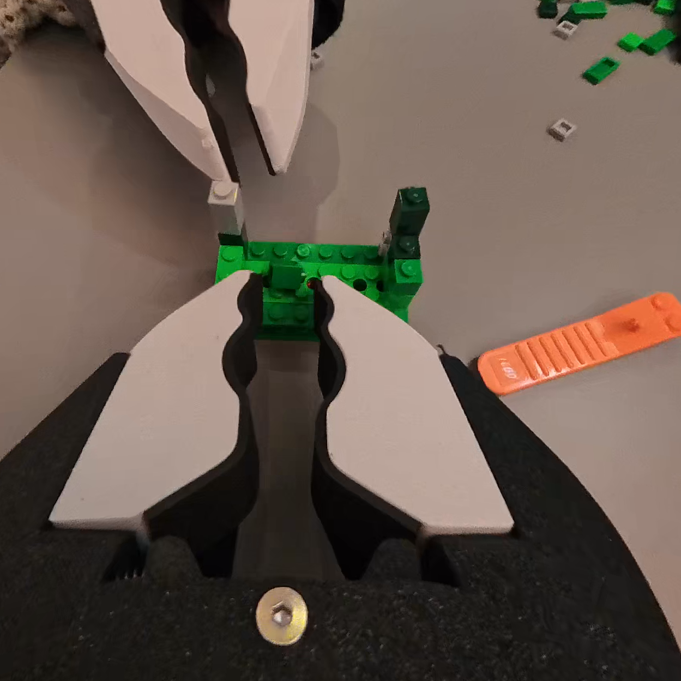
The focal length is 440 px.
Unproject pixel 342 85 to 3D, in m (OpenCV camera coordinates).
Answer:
(0.000, -0.123, 0.204)

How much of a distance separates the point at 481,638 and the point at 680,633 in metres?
0.131

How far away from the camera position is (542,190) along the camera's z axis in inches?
7.58

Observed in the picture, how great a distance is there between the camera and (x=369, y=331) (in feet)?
0.336

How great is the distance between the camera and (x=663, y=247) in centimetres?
18.8

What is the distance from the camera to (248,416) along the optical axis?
7.9cm

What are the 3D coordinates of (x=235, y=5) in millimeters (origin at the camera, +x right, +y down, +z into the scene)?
(-31, -98, 118)

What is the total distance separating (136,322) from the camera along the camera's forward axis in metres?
0.157

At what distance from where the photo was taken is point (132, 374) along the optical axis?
84mm

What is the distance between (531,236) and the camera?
0.605 ft

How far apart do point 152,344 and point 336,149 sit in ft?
0.451

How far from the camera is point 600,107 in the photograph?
0.210 m

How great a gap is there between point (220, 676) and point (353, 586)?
1.7cm

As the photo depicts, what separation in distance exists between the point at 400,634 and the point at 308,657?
0.034 feet

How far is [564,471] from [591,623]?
0.023m

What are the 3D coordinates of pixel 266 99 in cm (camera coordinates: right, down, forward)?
(-2.2, -7.1, 12.3)

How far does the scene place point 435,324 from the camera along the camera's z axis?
169 mm
